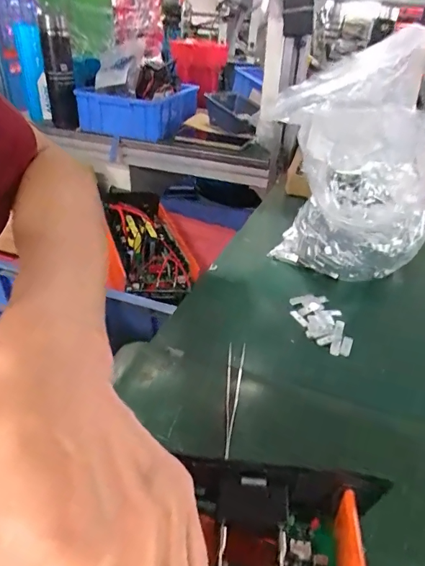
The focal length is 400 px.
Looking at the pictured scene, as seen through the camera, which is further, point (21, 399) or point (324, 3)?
point (324, 3)

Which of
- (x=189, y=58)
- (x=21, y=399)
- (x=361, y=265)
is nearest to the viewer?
(x=21, y=399)

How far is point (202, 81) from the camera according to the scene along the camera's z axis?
100.1 centimetres

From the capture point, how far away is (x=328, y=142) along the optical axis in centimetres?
49.7

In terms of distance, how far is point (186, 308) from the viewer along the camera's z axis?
0.634 metres

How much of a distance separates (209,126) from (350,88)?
1.765ft

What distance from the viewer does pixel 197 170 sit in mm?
881

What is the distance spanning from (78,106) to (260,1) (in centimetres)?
109.2

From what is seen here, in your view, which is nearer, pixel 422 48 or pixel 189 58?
pixel 422 48

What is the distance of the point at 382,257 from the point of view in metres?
0.411

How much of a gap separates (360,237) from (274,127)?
19.46 inches

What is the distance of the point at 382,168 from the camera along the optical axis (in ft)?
1.576

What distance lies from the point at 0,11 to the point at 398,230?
88.9 centimetres

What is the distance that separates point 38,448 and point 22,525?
0.080 feet

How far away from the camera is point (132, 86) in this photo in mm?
810

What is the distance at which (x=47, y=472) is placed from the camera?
0.457 feet

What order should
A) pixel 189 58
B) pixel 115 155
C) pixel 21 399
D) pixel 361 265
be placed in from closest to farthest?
pixel 21 399 → pixel 361 265 → pixel 115 155 → pixel 189 58

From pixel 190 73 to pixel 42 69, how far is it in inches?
14.21

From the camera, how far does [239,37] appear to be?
1.870m

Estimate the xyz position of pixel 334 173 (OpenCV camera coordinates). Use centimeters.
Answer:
(14.4, -13.0, 47.9)

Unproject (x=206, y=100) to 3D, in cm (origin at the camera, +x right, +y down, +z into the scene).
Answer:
(-1.4, -42.7, 94.6)

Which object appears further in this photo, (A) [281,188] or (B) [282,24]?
(A) [281,188]

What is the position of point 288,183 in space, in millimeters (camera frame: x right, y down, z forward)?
(125, -163, 667)
